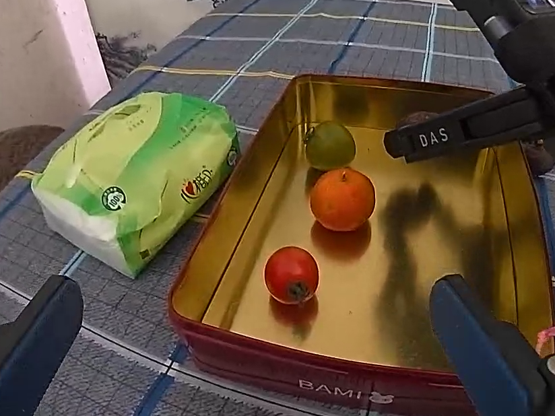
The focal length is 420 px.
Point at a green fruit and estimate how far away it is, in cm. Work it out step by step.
Pixel: (328, 143)
Edges: (305, 151), (353, 139)
Span in pixels = √((353 − 305)² + (151 − 139)²) = 49 px
Real span ≈ 3.7 cm
Depth = focal length × real span / span in pixels = 420 × 3.7 / 49 = 31.7 cm
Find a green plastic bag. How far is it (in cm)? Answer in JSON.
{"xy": [122, 185], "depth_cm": 25.4}
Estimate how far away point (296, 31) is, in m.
0.566
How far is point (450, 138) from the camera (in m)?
0.172
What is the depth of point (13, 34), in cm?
84.5
